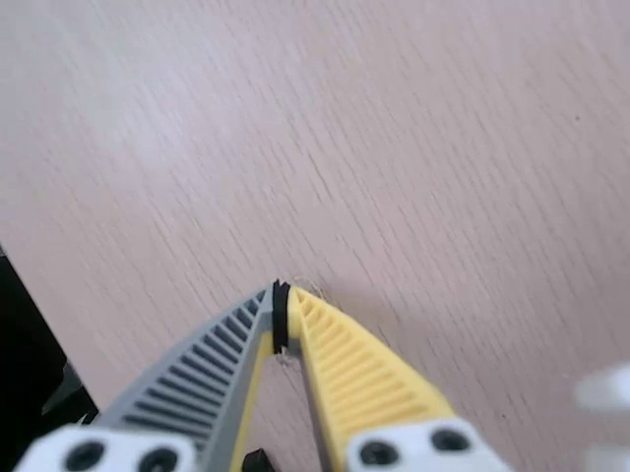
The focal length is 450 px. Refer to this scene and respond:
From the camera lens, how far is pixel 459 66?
0.411ft

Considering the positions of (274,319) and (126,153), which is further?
(126,153)

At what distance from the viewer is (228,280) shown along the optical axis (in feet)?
0.468

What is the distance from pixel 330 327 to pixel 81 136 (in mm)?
98

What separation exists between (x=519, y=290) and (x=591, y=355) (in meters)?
0.029

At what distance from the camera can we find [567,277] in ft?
0.429

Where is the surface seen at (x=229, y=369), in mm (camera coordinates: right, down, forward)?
(-16, 29, 94)

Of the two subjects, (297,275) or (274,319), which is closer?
(274,319)

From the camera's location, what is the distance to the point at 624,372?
0.437 ft

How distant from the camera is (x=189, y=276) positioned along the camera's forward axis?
0.472ft

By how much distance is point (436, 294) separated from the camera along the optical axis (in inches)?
5.34

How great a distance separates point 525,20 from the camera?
0.400 ft

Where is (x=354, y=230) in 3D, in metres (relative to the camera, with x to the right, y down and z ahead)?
(0.015, 0.000, 0.136)

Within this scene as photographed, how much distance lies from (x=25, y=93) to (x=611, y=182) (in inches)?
6.93

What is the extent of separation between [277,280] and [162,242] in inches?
1.54

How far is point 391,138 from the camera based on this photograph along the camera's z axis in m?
0.130

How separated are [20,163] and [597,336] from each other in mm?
185

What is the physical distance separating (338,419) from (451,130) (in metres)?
0.085

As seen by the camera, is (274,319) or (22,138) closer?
(274,319)

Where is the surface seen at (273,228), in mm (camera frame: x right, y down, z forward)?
(-10, -1, 138)

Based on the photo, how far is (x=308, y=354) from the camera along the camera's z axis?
103mm
